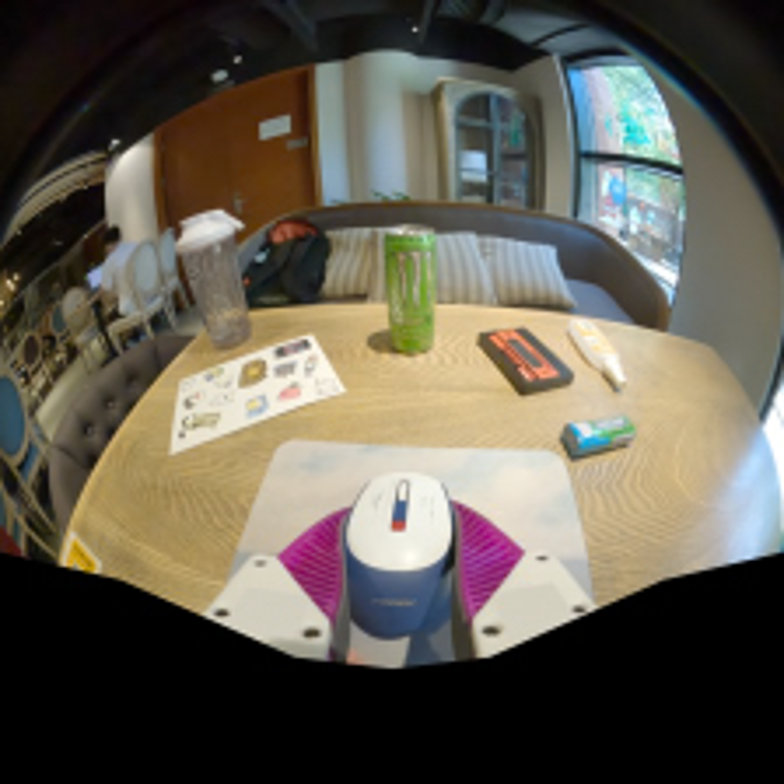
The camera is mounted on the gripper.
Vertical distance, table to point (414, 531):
4 in
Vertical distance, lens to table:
8 in
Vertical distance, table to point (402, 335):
1 in
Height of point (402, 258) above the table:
5 in
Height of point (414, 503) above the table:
4 in
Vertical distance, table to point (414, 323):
2 in
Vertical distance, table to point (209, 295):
4 in
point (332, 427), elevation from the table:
0 in
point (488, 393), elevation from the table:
0 in
